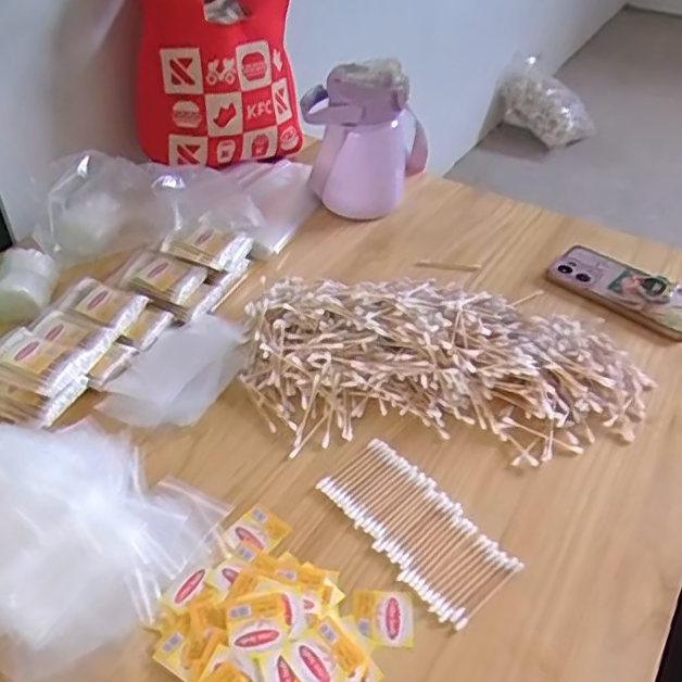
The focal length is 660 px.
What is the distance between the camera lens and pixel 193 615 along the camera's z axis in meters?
0.458

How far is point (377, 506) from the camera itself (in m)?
0.522

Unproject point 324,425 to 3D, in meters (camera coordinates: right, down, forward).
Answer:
(-0.015, 0.075, 0.584)

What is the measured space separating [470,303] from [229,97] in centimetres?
42.9

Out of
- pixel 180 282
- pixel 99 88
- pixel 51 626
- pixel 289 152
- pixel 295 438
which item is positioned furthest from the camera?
pixel 289 152

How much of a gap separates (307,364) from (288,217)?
0.301 metres

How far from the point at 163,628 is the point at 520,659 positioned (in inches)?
9.61

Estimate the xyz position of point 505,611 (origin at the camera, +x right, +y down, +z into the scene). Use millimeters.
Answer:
(115, 190, 460)

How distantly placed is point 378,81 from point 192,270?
312mm

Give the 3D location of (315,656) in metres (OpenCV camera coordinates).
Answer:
(-0.017, 0.208, 0.432)

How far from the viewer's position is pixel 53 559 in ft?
1.526

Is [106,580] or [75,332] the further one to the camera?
[75,332]

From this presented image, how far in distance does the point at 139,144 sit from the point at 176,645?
669 mm

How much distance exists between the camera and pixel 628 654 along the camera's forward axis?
0.442m

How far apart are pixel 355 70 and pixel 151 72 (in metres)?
0.265

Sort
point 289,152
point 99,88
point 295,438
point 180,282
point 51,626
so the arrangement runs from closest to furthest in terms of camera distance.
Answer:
1. point 51,626
2. point 295,438
3. point 180,282
4. point 99,88
5. point 289,152

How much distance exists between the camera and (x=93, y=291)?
0.679m

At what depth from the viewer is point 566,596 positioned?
0.469 meters

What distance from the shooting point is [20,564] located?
1.512 feet

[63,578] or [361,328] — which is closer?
[63,578]

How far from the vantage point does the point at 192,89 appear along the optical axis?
0.832 metres

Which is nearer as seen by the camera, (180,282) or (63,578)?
(63,578)

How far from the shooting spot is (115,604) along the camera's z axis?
0.457 meters
